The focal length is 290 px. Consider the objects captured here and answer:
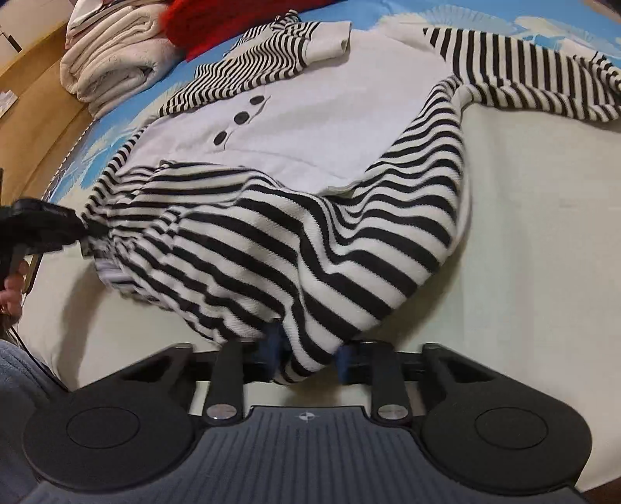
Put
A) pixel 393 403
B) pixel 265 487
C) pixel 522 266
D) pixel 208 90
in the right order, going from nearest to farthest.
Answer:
pixel 265 487 → pixel 393 403 → pixel 522 266 → pixel 208 90

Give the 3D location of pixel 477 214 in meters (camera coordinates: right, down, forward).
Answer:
(0.114, -0.030, 0.173)

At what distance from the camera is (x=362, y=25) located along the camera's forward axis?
0.42 meters

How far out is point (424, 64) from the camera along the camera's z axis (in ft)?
0.83

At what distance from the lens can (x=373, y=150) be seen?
229mm

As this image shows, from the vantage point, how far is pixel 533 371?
116mm

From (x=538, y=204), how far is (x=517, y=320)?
0.09 m

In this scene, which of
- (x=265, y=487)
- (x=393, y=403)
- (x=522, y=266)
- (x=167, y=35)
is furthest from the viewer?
(x=167, y=35)

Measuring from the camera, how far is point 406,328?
157mm

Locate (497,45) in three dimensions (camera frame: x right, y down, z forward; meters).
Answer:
(0.213, -0.240, 0.208)

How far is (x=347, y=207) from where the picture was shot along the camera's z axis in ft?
0.60

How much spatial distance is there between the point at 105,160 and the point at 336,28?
0.59 meters

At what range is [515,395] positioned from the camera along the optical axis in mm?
54

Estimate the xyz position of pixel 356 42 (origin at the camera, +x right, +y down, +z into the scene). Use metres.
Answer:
(0.068, -0.306, 0.327)

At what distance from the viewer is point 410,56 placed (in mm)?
268

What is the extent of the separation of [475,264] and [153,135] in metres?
0.51

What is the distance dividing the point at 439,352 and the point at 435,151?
14.2cm

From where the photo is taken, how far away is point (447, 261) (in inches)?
6.56

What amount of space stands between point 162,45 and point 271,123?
82.6 centimetres

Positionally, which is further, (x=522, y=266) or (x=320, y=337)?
(x=522, y=266)

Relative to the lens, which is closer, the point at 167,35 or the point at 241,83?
the point at 241,83

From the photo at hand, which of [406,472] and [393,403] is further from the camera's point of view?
[393,403]

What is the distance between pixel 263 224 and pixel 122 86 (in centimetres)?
112.9
